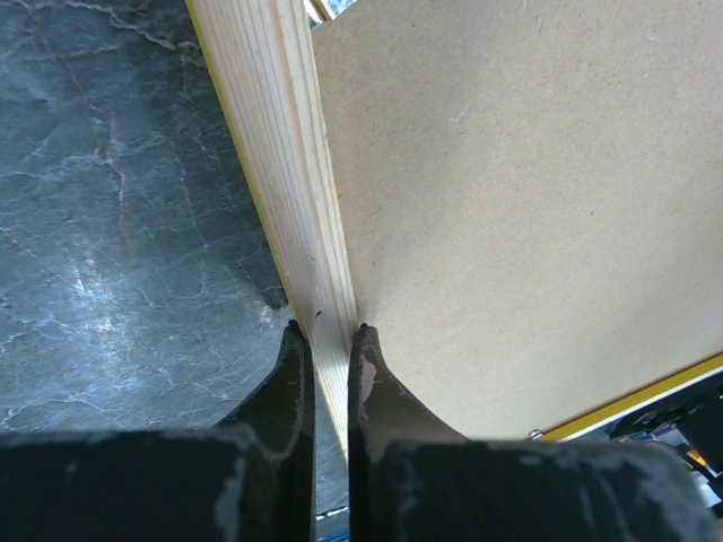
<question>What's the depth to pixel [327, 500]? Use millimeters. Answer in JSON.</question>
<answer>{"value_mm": 305}</answer>
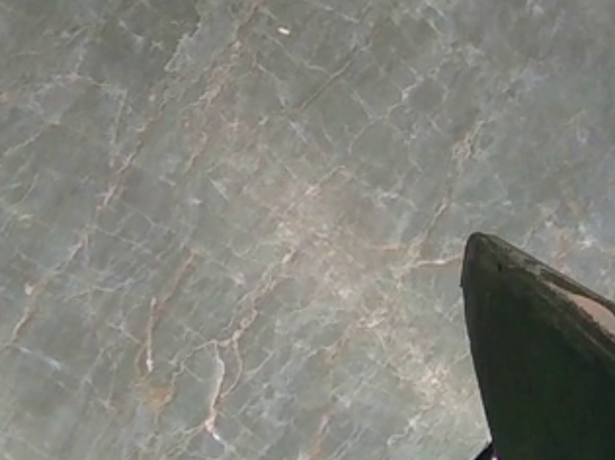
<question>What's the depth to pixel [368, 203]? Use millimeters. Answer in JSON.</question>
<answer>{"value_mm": 419}</answer>
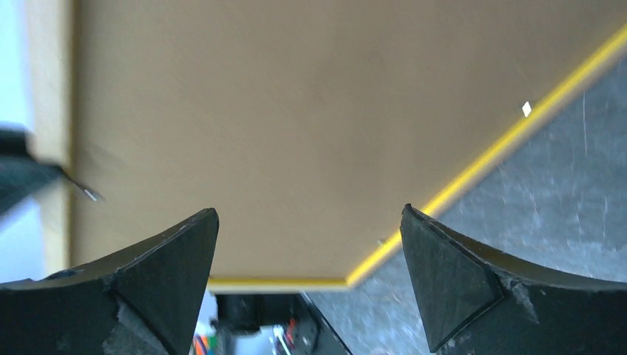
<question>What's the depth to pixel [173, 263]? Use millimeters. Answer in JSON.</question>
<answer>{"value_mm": 101}</answer>
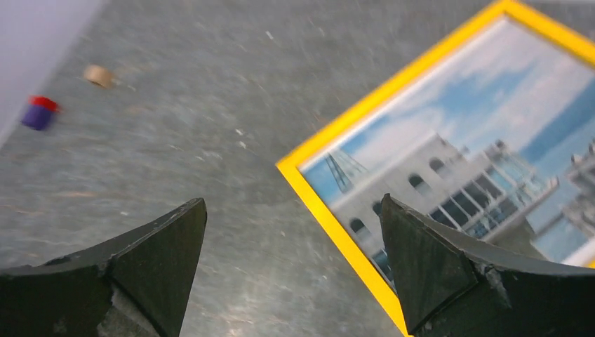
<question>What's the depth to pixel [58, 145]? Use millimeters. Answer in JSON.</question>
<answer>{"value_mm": 575}</answer>
